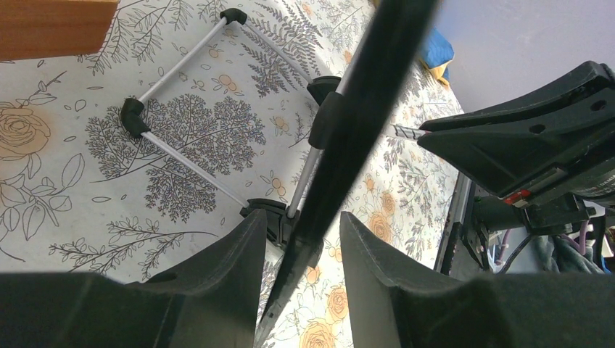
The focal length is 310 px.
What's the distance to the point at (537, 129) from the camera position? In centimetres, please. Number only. 21.5
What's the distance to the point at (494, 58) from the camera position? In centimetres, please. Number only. 68.0
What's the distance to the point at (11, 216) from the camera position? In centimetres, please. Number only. 14.6
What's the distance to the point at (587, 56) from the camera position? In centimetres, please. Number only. 61.1
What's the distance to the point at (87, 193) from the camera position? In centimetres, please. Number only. 16.9
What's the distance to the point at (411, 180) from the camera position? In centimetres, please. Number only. 43.2
